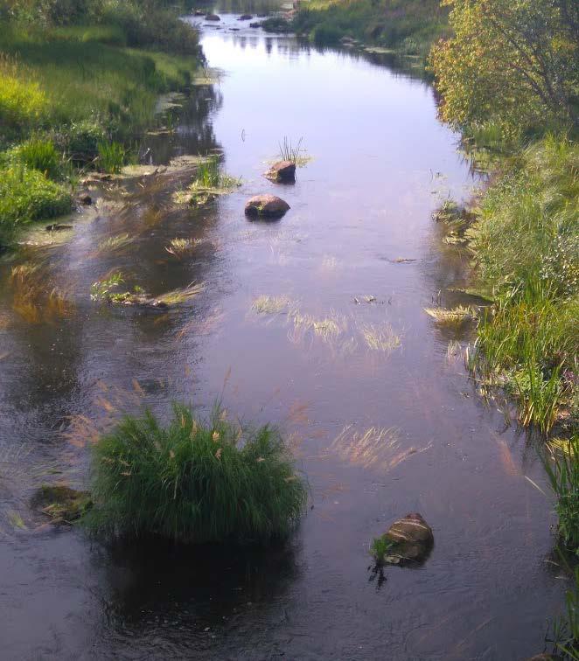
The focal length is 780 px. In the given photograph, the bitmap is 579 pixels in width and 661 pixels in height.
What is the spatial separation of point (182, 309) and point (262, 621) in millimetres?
5542

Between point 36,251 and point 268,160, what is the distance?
24.9 feet

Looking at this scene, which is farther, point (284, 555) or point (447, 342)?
point (447, 342)

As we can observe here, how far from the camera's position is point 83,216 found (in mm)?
13500

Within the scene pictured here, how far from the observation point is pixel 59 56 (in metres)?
21.5

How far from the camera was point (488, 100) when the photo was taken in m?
16.6

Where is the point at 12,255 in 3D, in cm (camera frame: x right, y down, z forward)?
(-414, -112, 1166)

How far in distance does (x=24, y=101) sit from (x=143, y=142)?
3.28 metres

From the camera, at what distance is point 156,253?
1207 cm

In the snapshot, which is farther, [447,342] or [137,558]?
[447,342]

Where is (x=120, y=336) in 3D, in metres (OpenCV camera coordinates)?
(-2.01, 0.07, 9.24)

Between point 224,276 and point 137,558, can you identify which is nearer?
point 137,558

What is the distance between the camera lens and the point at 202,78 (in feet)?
96.3

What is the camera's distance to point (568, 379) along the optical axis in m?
7.81

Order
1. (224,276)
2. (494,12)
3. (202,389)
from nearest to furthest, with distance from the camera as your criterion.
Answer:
(202,389) < (224,276) < (494,12)

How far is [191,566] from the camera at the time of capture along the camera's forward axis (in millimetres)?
5586

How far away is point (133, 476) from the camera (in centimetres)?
569

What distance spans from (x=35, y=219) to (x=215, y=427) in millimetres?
8369

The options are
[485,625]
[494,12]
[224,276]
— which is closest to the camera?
[485,625]

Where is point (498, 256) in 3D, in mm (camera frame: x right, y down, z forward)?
(2889, -1019, 10758)

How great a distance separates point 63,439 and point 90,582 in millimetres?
1917

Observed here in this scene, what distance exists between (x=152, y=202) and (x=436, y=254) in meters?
5.46

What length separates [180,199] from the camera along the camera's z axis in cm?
1467
